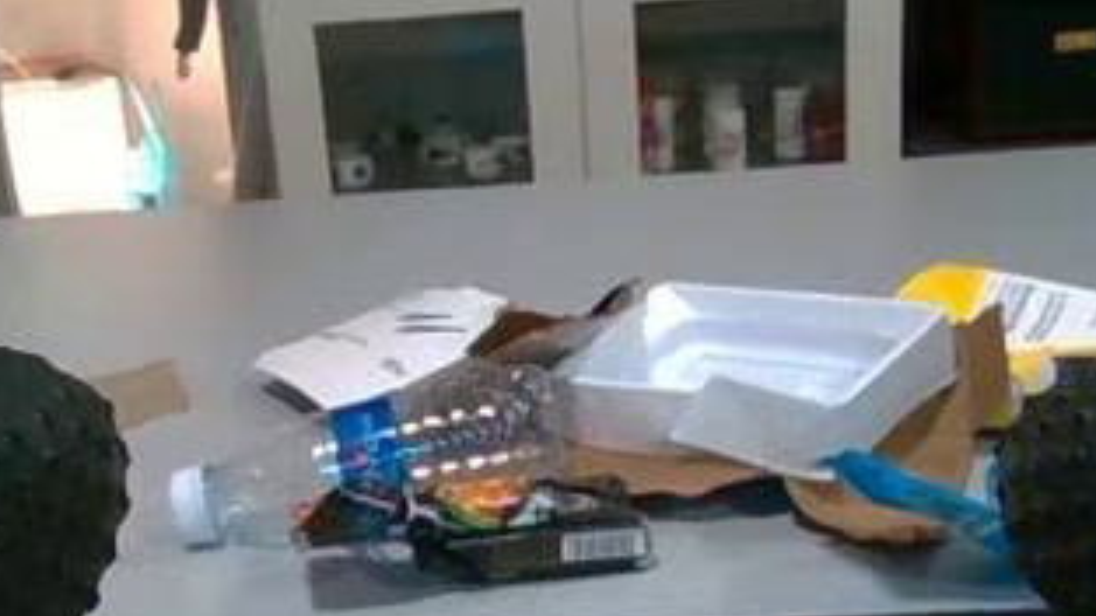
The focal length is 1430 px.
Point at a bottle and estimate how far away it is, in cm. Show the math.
Location: (484, 425)
Endpoints: (177, 531), (565, 399)
Size in the image = sqrt((565 - 177)**2 + (531 - 399)**2) = 410 px
True size ~ 14.7 cm
Depth = focal length * true size / size in the image = 1430 * 14.7 / 410 = 51.3 cm
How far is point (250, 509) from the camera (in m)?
0.500
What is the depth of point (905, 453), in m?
0.486
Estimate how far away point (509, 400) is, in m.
0.527
